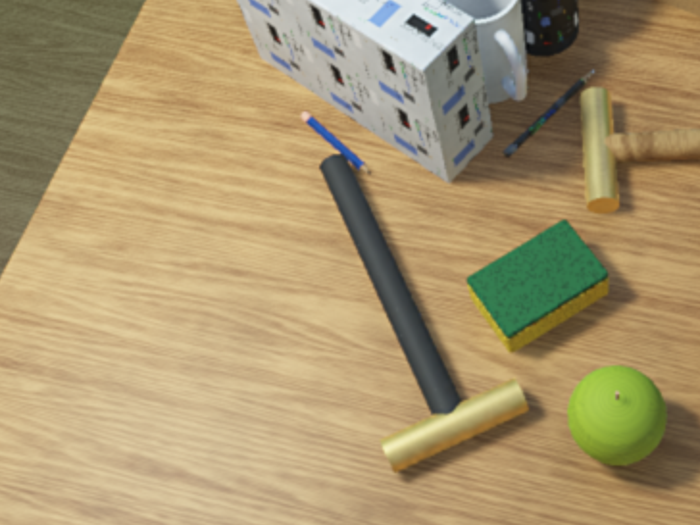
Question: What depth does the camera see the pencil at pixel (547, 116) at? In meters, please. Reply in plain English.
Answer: About 1.007 m from the camera.

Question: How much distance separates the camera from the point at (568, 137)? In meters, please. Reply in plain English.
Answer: It's roughly 1.001 m from the lens.

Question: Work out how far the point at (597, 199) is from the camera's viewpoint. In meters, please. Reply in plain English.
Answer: It's 0.939 m away.

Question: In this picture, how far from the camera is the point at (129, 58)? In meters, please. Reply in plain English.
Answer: About 1.134 m.

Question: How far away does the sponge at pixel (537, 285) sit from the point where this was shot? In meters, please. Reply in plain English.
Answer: It's 0.902 m away.

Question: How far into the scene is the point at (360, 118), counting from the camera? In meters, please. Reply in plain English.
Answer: 1.035 m, roughly.

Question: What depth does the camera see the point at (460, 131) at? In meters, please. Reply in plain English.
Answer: Looks like 0.963 m.

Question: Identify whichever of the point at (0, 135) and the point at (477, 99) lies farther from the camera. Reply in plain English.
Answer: The point at (0, 135) is further.

